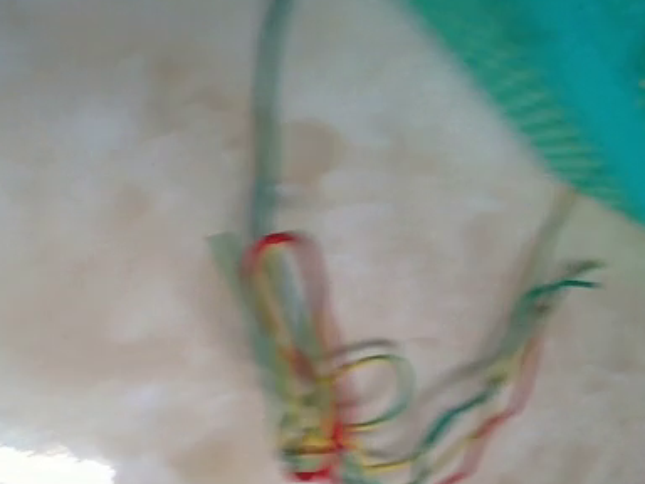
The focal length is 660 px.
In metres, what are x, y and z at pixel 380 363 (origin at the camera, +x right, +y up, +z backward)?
(0.025, -0.052, -0.277)

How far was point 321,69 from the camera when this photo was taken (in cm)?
22.5

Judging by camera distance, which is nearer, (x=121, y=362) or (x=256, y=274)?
(x=121, y=362)

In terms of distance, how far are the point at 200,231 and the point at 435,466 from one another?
18.3 cm

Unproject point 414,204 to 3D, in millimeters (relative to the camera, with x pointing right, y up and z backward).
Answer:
(37, 15, -265)

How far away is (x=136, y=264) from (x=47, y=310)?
0.028m

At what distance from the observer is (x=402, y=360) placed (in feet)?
0.934

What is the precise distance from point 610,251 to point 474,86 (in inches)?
6.03

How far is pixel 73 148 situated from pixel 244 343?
89 millimetres

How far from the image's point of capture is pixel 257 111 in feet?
0.705

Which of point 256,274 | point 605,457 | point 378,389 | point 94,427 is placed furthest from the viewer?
point 605,457

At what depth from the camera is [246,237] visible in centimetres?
22.4

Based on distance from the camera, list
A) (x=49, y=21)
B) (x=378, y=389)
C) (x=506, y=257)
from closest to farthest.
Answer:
(x=49, y=21) < (x=378, y=389) < (x=506, y=257)

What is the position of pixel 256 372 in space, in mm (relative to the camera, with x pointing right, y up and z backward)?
(-24, -48, -240)

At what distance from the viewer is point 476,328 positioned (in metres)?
0.310

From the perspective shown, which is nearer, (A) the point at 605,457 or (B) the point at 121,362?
(B) the point at 121,362

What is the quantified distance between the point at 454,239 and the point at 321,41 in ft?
0.350

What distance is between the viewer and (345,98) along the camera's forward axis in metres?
0.233

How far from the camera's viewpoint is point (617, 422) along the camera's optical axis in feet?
1.402

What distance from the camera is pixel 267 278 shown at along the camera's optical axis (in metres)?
0.233

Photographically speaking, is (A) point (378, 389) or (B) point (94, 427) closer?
(B) point (94, 427)

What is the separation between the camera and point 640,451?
46.4cm

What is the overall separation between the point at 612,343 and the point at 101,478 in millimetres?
307
